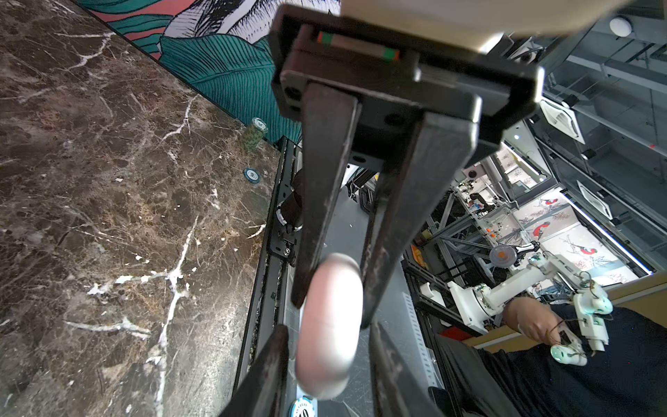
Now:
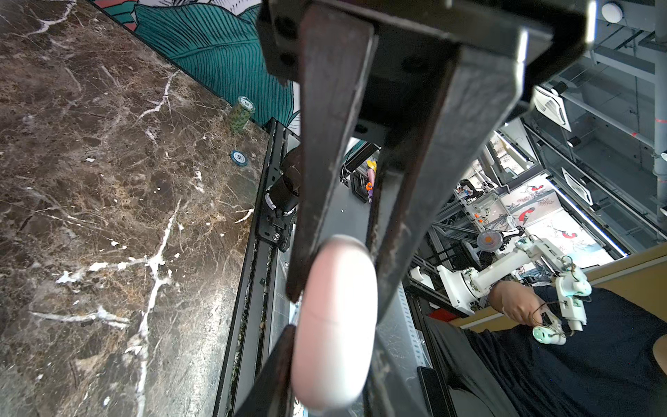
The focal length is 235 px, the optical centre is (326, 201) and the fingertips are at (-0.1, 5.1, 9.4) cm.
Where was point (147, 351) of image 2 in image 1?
[166, 361]
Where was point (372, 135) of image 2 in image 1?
[370, 164]
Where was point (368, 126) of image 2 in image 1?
[366, 157]
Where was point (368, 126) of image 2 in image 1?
[365, 158]
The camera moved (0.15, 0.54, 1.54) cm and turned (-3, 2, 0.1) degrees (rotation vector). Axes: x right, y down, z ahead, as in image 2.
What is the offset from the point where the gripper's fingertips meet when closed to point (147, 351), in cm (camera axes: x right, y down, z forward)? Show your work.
In image 1: (166, 361)
Lens distortion: small, but non-square pixels can throw off triangulation
Depth by eye ≈ 24.6 cm
Right of the camera ≈ -18.8 cm
Down from the camera ≈ 14.8 cm
From the fingertips = (right, down, depth) − fingertips = (-18.8, 14.8, 24.6) − (-0.1, 5.1, 9.4) = (-18.7, 9.7, 15.2) cm
If I closed now, would that point be between the fingertips? no
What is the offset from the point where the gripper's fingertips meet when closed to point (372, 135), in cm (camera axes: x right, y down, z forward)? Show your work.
In image 1: (370, 164)
Lens distortion: small, but non-square pixels can throw off triangulation
Depth by eye ≈ 11.5 cm
Right of the camera ≈ 2.3 cm
Down from the camera ≈ -3.0 cm
From the fingertips = (right, down, depth) − fingertips = (2.3, -3.0, 11.5) − (-0.1, 5.1, 9.4) = (2.4, -8.1, 2.1) cm
If I closed now, would that point be between the fingertips? no
